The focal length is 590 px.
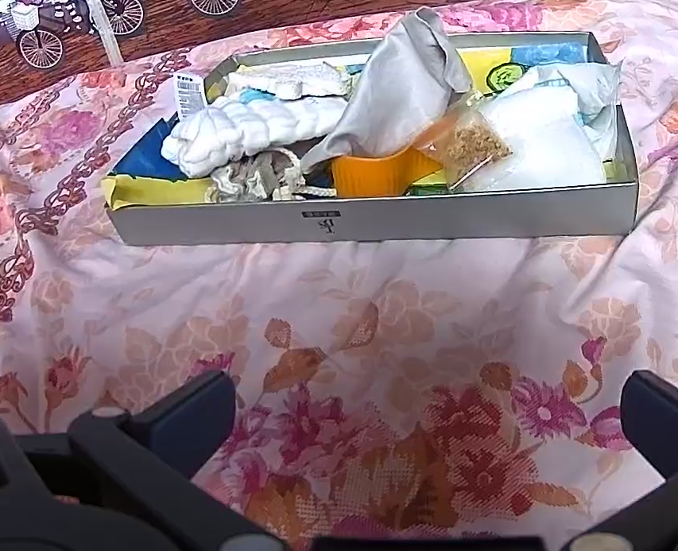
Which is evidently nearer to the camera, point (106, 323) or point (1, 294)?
point (106, 323)

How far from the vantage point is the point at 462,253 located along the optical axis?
31.8cm

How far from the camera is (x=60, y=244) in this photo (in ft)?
1.33

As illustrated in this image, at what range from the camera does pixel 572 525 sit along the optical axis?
0.20m

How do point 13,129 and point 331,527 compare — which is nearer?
point 331,527

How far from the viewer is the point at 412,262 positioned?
32.0 centimetres

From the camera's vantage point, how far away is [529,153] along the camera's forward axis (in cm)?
32.5

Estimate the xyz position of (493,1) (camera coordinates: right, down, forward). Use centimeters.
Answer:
(16.2, -30.0, 58.2)

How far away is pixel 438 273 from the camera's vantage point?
311mm

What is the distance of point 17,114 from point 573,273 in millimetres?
653

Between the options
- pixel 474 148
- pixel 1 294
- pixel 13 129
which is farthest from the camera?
pixel 13 129

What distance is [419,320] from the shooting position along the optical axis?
290mm

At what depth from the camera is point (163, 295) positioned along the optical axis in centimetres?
35.1

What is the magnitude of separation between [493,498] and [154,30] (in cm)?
104.0

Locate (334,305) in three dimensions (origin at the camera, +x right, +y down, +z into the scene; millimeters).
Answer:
(-3, 16, 311)

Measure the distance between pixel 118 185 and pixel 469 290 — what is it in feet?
0.78

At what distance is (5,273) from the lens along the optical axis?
1.308 ft

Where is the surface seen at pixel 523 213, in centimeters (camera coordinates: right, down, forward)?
(9.8, -3.3, 30.5)

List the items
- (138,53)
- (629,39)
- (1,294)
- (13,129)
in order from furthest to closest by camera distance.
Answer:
1. (138,53)
2. (13,129)
3. (629,39)
4. (1,294)

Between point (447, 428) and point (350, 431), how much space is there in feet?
0.14

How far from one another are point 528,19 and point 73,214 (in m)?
0.46

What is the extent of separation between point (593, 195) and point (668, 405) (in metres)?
0.21

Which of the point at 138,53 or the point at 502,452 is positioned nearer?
the point at 502,452
